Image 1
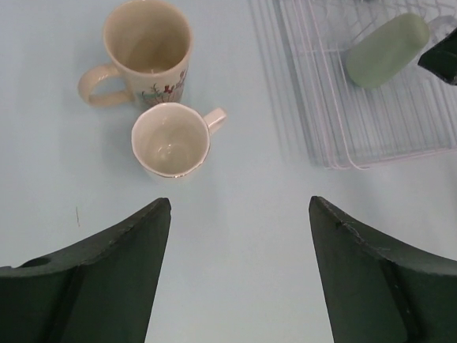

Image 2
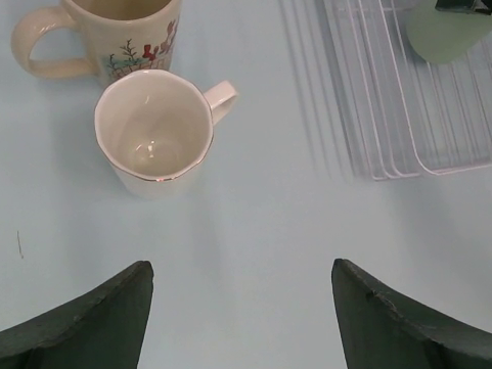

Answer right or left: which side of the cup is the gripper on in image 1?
right
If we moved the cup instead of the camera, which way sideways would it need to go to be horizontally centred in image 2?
right
